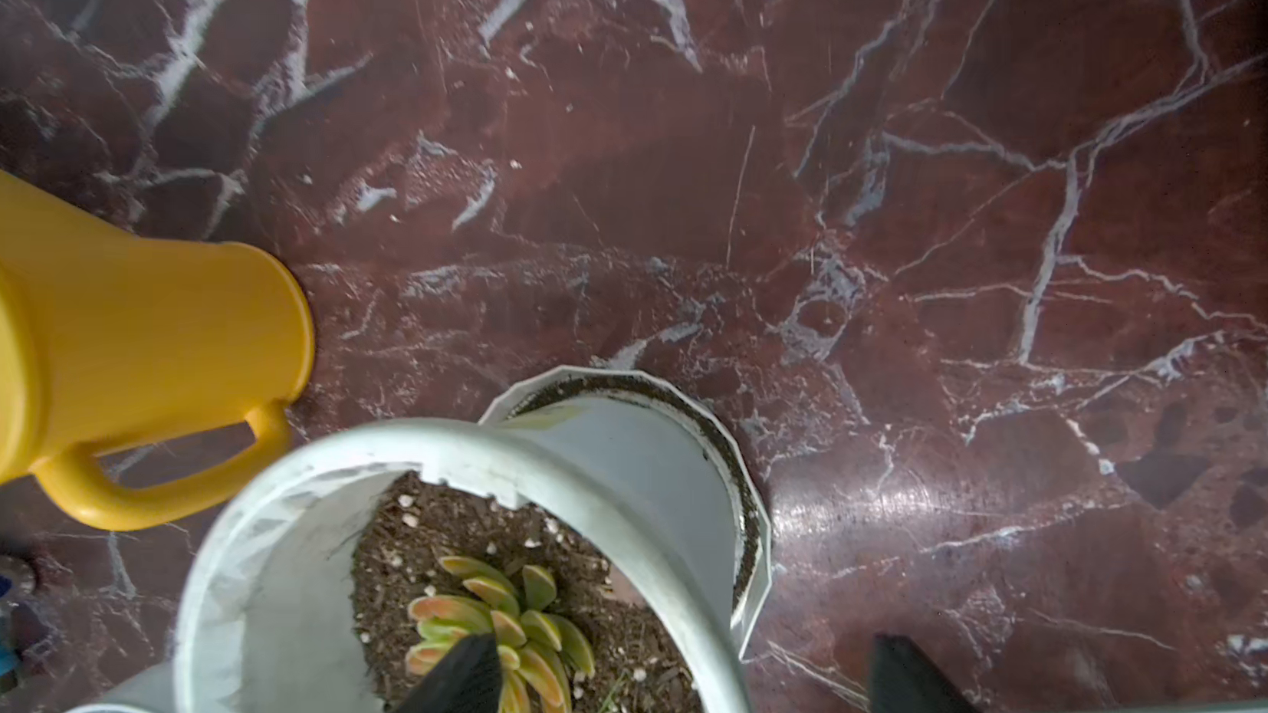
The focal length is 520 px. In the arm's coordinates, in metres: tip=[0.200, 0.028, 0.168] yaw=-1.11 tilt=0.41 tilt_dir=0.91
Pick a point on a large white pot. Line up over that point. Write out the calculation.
Large white pot: at (259, 599)
Where the gripper would land: (701, 598)
Offset right in the picture ≈ -0.137 m
Offset up in the picture ≈ -0.022 m
Picture right, in the arm's axes = (cos(yaw), sin(yaw)) = (cos(-1.11), sin(-1.11)) = (0.445, -0.896)
Picture up, in the arm's axes = (-sin(yaw), cos(yaw)) = (0.896, 0.445)
Move = offset right × picture right + offset up × picture up = -0.137 × (0.445, -0.896) + (-0.022) × (0.896, 0.445) = (-0.081, 0.113) m
New position = tip + move = (0.200, 0.028) + (-0.081, 0.113) = (0.119, 0.141) m
Length of the move = √((-0.081)² + 0.113²) = 0.139 m
Lined up before the move (within 0.02 m)? 0.139 ≥ 0.02, so no
